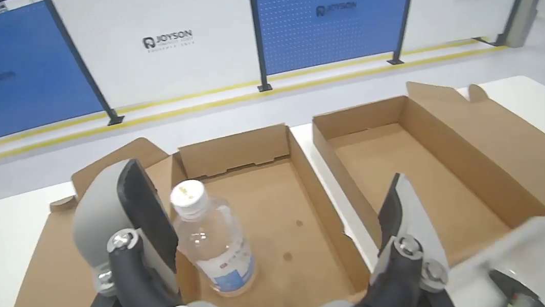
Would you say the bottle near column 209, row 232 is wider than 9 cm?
No.

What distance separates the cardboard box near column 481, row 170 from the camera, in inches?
Roughly 14.6 in from the viewpoint.

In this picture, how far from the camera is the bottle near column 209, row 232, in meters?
I'd estimate 0.227 m.

